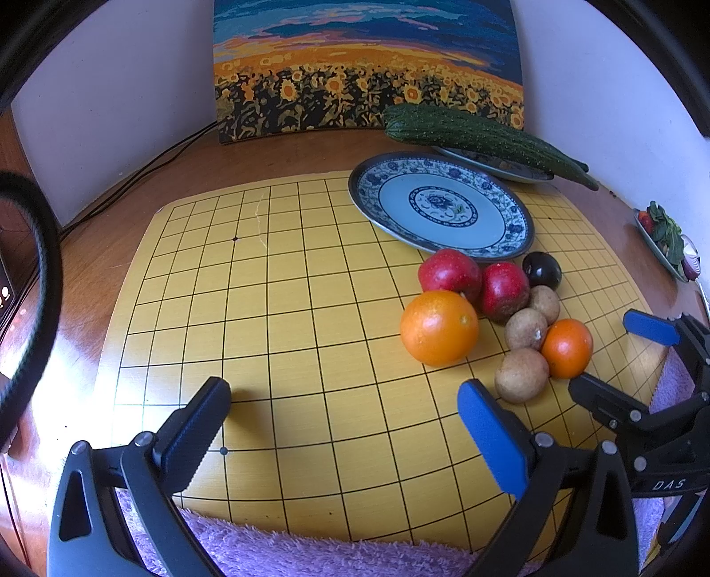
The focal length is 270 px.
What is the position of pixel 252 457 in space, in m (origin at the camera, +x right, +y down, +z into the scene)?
(-0.038, 0.065, 0.097)

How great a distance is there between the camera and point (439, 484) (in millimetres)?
89

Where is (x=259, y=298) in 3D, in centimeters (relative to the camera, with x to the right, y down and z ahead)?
(-4.6, -0.2, 14.5)

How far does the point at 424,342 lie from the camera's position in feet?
0.332

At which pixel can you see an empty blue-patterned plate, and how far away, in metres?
(439, 207), 0.192 metres

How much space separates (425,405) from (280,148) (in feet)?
1.028

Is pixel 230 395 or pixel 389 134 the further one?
pixel 389 134

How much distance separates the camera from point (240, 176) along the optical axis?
24.3 cm

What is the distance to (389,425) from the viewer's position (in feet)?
0.347

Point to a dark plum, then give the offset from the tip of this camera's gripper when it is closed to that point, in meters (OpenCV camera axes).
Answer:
(542, 270), offset (0.122, -0.055, 0.002)

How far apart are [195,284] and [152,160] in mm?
315

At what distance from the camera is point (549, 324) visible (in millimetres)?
117

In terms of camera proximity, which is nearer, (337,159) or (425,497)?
(425,497)

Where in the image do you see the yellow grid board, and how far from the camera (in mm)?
(275, 311), 140 mm

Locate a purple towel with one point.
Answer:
(311,551)

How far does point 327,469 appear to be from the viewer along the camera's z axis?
9.5 cm

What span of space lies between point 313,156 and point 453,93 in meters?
0.254

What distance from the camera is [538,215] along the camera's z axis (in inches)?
8.06

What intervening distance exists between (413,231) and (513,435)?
141mm

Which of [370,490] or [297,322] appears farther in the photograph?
[297,322]

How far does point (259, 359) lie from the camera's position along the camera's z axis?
0.407 feet
